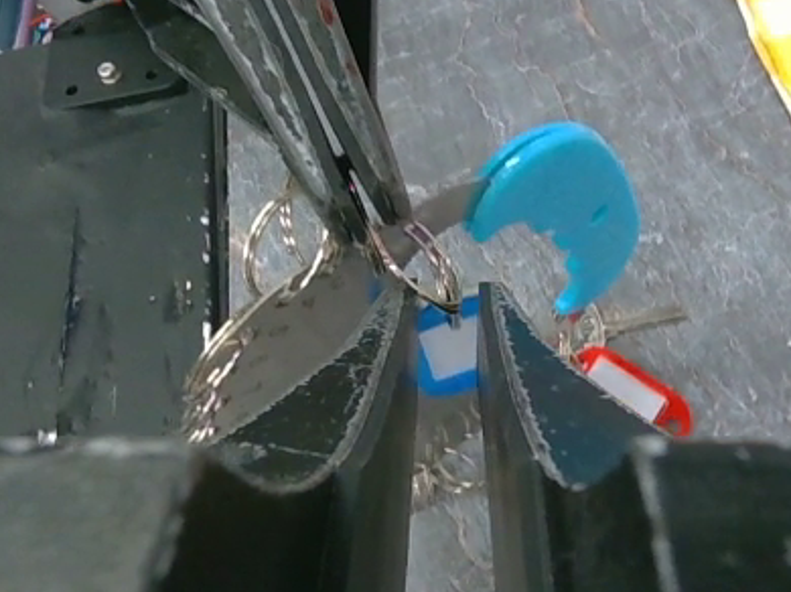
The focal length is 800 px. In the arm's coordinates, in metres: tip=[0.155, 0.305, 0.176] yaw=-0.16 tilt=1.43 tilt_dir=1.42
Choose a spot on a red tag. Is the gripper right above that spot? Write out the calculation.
Red tag: at (662, 404)
Going straight down, the gripper lands at: (448, 305)
Error right in the picture ≈ 0.065 m
Error up in the picture ≈ 0.027 m (measured in the arm's xy plane; from this camera angle, the point appears below the landing spot)
Picture right, in the arm's axes = (cos(yaw), sin(yaw)) = (cos(-0.16), sin(-0.16)) = (0.987, -0.159)
Picture up, in the arm's axes = (-sin(yaw), cos(yaw)) = (0.159, 0.987)
Move = error right · picture right + error up · picture up = 0.065 · (0.987, -0.159) + 0.027 · (0.159, 0.987) = (0.068, 0.016) m
Target = tip + move = (0.155, 0.305) + (0.068, 0.016) = (0.223, 0.321) m
Length of the move = √(0.068² + 0.016²) = 0.070 m
Lined up (within 0.02 m)? 0.070 ≥ 0.02, so no
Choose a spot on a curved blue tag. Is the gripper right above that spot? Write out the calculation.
Curved blue tag: at (558, 181)
Going straight down, the gripper lands at: (448, 305)
Error right in the picture ≈ 0.023 m
Error up in the picture ≈ 0.030 m
Picture right, in the arm's axes = (cos(yaw), sin(yaw)) = (cos(-0.16), sin(-0.16)) = (0.987, -0.159)
Picture up, in the arm's axes = (-sin(yaw), cos(yaw)) = (0.159, 0.987)
Move = error right · picture right + error up · picture up = 0.023 · (0.987, -0.159) + 0.030 · (0.159, 0.987) = (0.027, 0.026) m
Target = tip + move = (0.155, 0.305) + (0.027, 0.026) = (0.182, 0.331) m
Length of the move = √(0.027² + 0.026²) = 0.037 m
Lined up (within 0.02 m)? 0.037 ≥ 0.02, so no
